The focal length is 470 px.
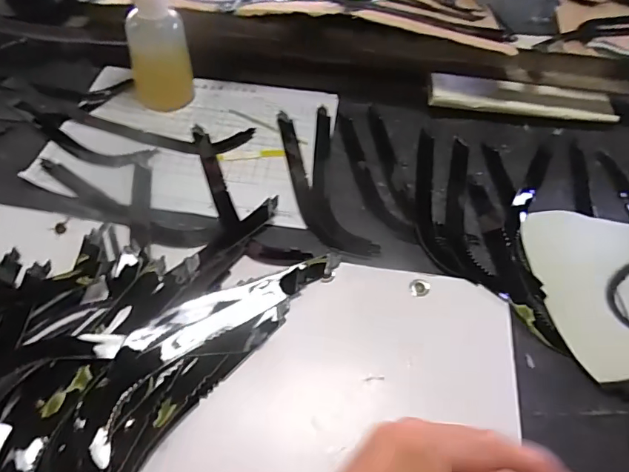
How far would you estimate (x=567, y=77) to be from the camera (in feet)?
1.730

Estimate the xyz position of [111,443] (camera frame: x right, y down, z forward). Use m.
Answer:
(-0.133, 0.136, 0.304)

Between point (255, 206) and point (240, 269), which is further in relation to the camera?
point (255, 206)

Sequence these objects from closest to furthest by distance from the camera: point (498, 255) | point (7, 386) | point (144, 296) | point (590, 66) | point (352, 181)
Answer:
point (7, 386) → point (144, 296) → point (498, 255) → point (352, 181) → point (590, 66)

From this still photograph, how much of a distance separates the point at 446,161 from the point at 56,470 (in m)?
0.431

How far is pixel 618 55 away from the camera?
20.11 inches

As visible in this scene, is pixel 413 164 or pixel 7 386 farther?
pixel 413 164

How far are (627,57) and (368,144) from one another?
0.296m

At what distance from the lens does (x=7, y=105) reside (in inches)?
20.73

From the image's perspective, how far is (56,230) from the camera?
414mm

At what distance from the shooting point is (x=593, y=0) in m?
0.632

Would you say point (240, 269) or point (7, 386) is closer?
point (7, 386)

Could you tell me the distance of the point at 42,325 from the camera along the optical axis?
349mm

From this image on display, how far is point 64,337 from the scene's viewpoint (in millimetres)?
345

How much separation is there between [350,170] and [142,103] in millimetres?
259

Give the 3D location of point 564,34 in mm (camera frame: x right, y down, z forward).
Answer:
(300, -242, 558)

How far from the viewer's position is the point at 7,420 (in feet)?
0.968

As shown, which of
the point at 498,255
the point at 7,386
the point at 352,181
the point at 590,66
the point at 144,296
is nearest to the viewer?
the point at 7,386

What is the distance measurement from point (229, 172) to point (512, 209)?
0.282m

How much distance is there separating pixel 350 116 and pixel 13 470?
44.1cm

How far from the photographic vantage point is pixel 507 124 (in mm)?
541

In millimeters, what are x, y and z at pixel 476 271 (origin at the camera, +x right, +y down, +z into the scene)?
(142, 31, 408)

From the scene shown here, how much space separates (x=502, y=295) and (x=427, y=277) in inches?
2.55
